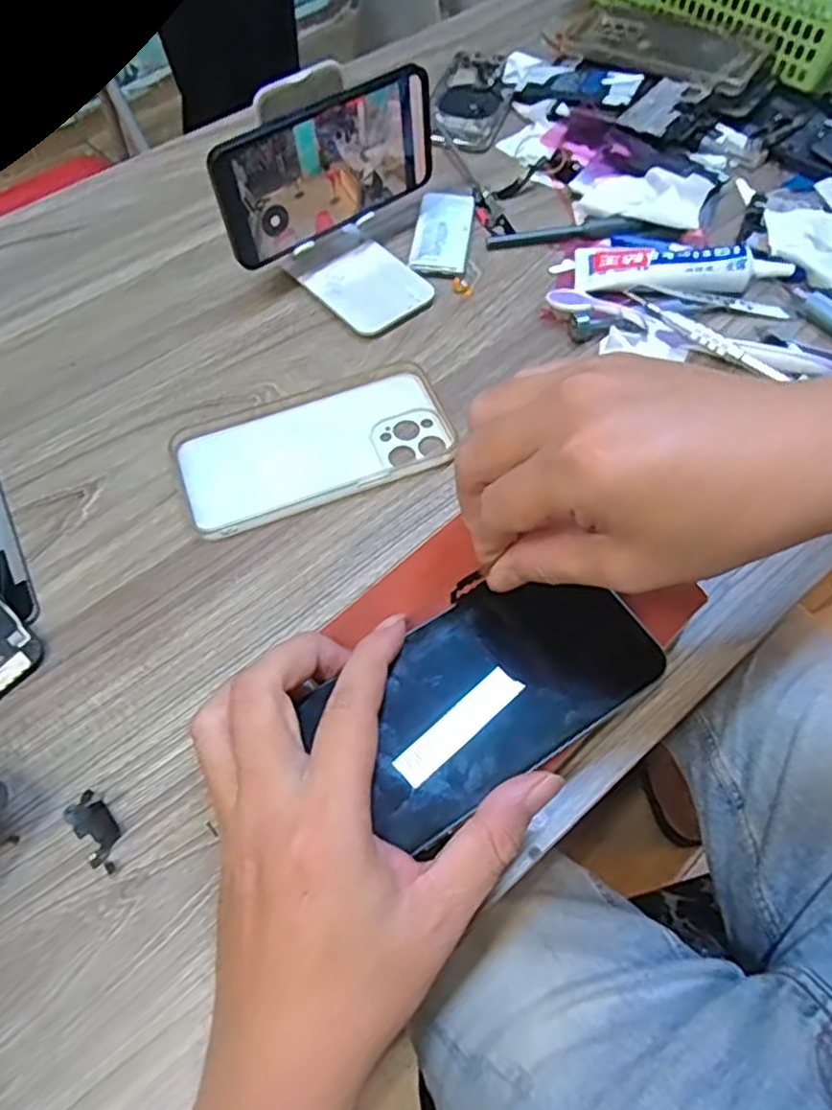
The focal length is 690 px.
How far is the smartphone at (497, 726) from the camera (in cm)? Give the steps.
Edge pixels: (371, 815), (635, 615)
True size parallel to the image plane ≈ 14.1 cm
Apparent size = √((635 − 371)² + (815 − 615)²) = 331 px
Distance from the camera = focal length × true size ÷ apparent size = 690 × 14.1 ÷ 331 = 29.4 cm
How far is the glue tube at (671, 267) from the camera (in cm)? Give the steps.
Edge pixels: (574, 270), (795, 270)
True size parallel to the image plane ≈ 15.0 cm
Apparent size = 795 − 574 = 221 px
Distance from the camera = focal length × true size ÷ apparent size = 690 × 15.0 ÷ 221 = 46.8 cm
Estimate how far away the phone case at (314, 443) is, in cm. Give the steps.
Edge pixels: (183, 492), (441, 406)
True size parallel to the image plane ≈ 16.4 cm
Apparent size = √((441 − 183)² + (492 − 406)²) = 272 px
Distance from the camera = focal length × true size ÷ apparent size = 690 × 16.4 ÷ 272 = 41.6 cm
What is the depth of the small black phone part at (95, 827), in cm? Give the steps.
Edge pixels: (77, 801), (116, 870)
True size parallel to the image plane ≈ 3.6 cm
Apparent size = √((116 − 77)² + (870 − 801)²) = 79 px
Distance from the camera = focal length × true size ÷ apparent size = 690 × 3.6 ÷ 79 = 31.4 cm
